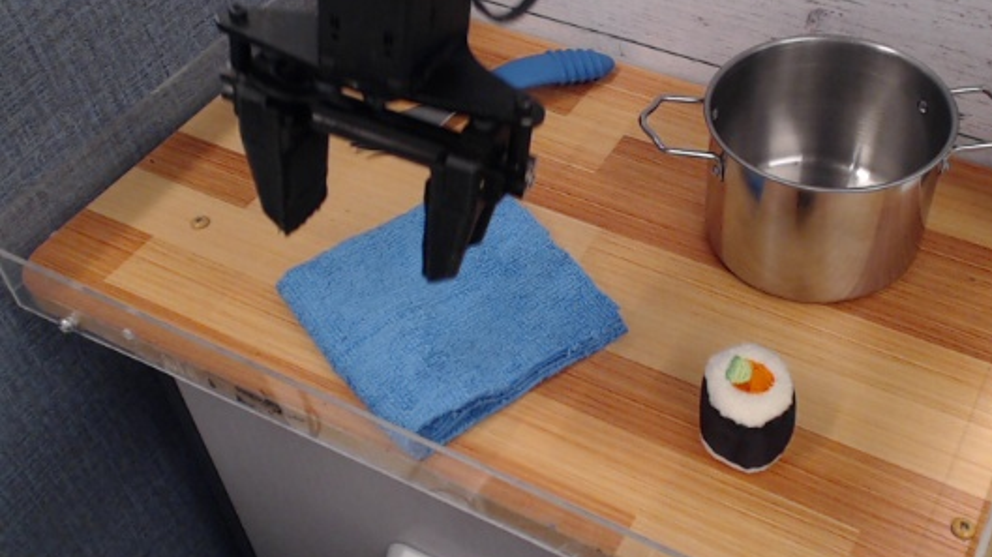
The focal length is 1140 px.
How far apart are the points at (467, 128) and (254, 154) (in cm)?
7.0
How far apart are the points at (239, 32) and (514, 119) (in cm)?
8.7
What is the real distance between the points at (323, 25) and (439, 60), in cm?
3.6
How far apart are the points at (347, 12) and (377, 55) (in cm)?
1.4
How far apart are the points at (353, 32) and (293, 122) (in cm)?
4.8
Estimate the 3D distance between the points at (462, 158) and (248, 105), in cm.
6.8
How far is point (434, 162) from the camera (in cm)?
32.7
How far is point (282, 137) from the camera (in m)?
0.345
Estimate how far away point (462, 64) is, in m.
0.336
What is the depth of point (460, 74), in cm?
33.2
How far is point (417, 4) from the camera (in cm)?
30.9
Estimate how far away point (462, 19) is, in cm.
34.5
